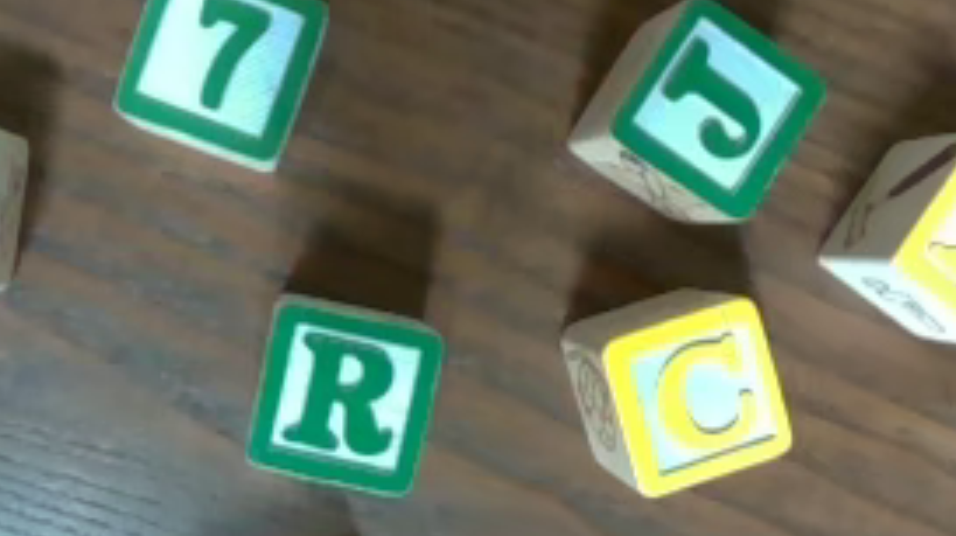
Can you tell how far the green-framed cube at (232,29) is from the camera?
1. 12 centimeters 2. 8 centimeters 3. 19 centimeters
3. 19 centimeters
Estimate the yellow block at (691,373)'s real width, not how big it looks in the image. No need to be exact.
3 centimeters
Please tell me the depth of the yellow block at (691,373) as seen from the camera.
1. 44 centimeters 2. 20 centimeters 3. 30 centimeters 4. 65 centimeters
2. 20 centimeters
